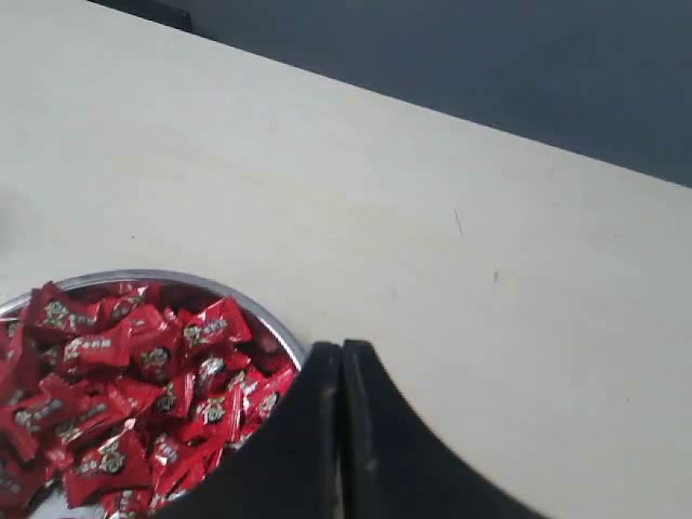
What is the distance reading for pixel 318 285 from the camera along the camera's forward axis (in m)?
0.388

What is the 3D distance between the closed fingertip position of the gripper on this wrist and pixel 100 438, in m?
0.224

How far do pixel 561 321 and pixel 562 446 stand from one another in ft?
0.300

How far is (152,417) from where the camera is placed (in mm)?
305

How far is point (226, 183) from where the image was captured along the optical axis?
0.447 m

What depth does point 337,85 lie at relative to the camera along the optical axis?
0.551 m

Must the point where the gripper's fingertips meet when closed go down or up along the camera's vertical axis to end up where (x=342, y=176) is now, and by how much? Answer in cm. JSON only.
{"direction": "up", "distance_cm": 8.5}

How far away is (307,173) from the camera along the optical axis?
18.23 inches

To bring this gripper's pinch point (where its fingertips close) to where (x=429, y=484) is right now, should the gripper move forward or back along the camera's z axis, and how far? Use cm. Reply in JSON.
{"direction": "back", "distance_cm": 5.5}

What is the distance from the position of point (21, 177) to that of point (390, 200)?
299 mm

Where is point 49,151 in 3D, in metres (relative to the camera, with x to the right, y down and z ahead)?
(-0.248, -0.072, 0.452)

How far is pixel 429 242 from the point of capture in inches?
16.70

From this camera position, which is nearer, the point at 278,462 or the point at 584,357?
the point at 278,462

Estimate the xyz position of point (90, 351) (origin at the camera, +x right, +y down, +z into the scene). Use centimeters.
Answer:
(-14.1, 6.4, 29.8)

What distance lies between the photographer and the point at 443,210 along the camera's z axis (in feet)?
1.471

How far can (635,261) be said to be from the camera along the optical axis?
42.8cm

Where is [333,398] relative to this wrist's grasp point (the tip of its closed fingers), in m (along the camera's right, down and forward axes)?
(-0.001, -0.005, -0.030)

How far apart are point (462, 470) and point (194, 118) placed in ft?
1.563

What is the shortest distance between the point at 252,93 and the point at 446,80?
0.366m

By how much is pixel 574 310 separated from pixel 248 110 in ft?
1.102

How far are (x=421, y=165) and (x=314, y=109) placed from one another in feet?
0.403

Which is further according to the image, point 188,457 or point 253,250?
point 253,250

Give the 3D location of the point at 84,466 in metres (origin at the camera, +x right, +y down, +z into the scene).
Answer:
(-0.135, 0.119, 0.279)

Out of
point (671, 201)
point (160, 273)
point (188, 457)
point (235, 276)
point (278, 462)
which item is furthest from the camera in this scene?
point (671, 201)

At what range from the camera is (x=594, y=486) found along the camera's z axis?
0.313m

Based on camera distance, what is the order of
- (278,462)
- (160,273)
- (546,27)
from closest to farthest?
1. (278,462)
2. (160,273)
3. (546,27)
